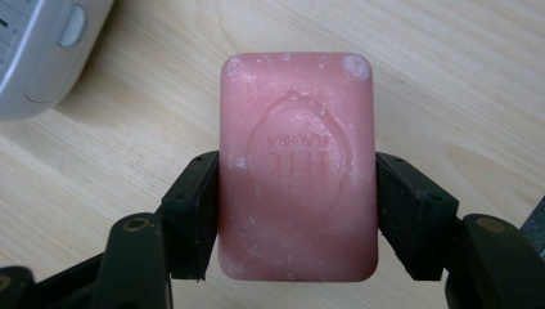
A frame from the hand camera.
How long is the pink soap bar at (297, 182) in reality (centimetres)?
7 centimetres.
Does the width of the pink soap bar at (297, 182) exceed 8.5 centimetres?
No.
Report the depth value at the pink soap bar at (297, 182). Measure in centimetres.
9 centimetres.
